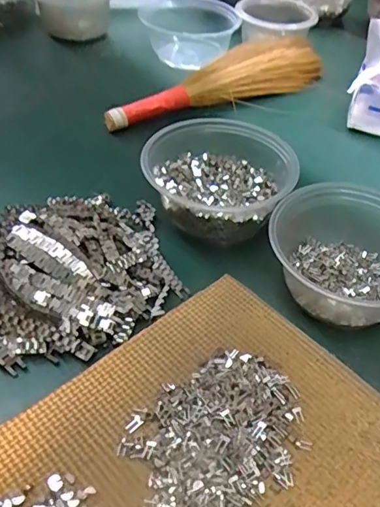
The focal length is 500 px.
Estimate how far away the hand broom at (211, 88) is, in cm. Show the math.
Endpoints: (104, 113), (321, 66)
True size ≈ 27.8 cm
Size in the image = √((321 − 104)² + (113 − 66)²) = 222 px
Depth = focal length × true size / size in the image = 500 × 27.8 / 222 = 62.6 cm
